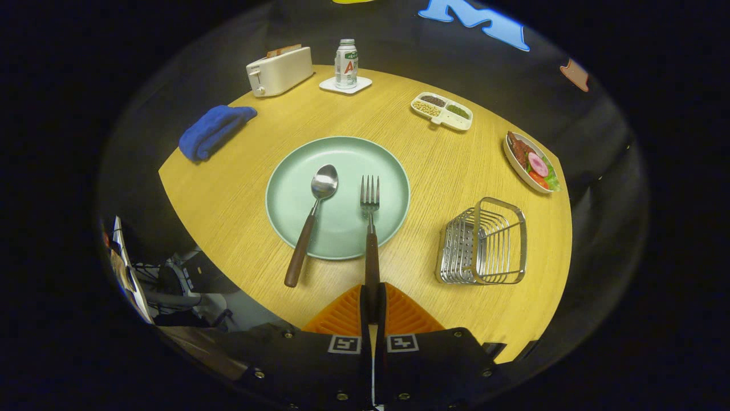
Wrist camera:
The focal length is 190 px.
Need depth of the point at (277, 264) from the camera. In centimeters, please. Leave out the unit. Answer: 22.5
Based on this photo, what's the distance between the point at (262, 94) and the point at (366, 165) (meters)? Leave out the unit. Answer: 0.438
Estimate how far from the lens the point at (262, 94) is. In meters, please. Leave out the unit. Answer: 0.361
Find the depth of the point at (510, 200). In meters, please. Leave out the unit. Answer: 0.297
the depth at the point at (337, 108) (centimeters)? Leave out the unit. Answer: 36.3
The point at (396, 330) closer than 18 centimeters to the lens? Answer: Yes
